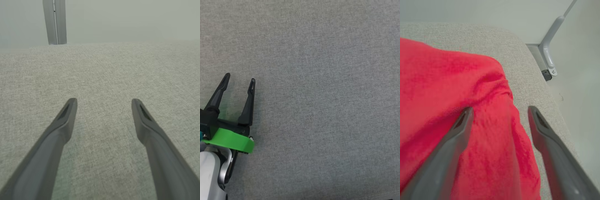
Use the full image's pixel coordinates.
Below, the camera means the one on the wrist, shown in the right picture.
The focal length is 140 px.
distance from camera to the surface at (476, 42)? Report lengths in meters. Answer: ~0.251m
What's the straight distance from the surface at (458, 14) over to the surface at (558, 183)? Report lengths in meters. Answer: ~0.575m
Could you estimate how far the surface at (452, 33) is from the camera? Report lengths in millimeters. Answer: ~247mm
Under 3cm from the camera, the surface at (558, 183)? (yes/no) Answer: no
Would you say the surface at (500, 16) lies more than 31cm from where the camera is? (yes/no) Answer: yes
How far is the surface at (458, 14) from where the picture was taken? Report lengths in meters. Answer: ~0.485m
